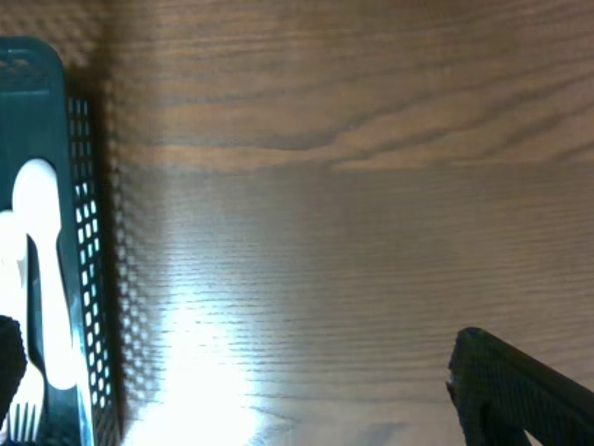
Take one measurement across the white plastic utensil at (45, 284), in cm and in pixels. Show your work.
Physical size ≈ 15.8 cm
Endpoints: (31, 161), (58, 389)
Apparent size = √((58 - 31)² + (389 - 161)²) = 230 px
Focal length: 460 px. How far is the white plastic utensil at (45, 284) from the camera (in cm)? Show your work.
Distance from the camera = focal length · physical size / apparent size = 460 · 15.8 / 230 = 31.6 cm
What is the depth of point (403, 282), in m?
0.307
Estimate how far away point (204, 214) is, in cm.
30.8
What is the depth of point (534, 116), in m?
0.290
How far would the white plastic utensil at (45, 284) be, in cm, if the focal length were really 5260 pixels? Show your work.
Distance from the camera = focal length · physical size / apparent size = 5260 · 15.8 / 230 = 361.3 cm
